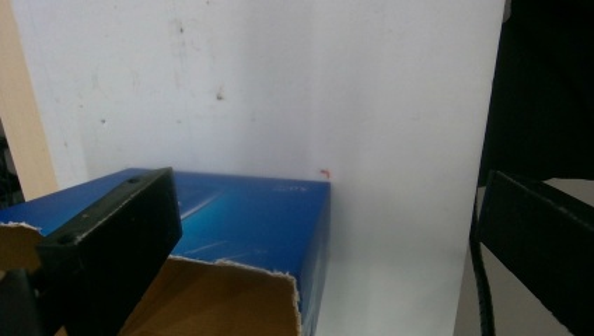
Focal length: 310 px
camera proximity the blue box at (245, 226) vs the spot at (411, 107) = the blue box at (245, 226)
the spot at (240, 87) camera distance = 31cm
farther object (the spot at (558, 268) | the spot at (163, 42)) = the spot at (163, 42)
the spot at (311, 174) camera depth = 32cm
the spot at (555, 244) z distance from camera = 7cm
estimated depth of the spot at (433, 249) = 32cm
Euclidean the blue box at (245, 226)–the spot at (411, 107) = 18cm
